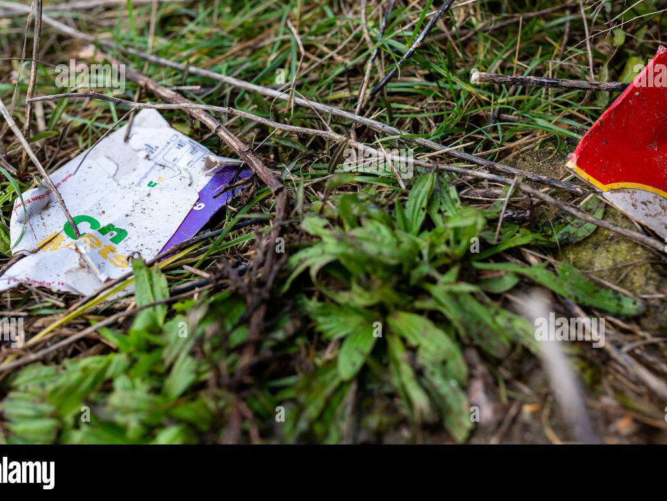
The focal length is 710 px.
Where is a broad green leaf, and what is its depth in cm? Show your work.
Pixel: (582, 290)
Edges: (516, 266), (642, 310)
Size in pixels = sqrt((642 - 516)^2 + (310 - 266)^2) = 133 px
Actual size: about 6.0 cm
Distance from the camera = focal length * actual size / size in pixels = 710 * 6.0 / 133 = 32.0 cm
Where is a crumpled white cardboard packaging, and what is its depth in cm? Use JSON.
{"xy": [117, 208], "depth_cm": 38.7}
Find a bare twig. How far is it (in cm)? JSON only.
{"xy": [299, 102], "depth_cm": 41.3}
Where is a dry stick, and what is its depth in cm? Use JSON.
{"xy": [408, 160], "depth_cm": 36.7}
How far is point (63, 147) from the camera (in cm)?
44.3
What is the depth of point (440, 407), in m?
0.29
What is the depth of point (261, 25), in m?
0.49
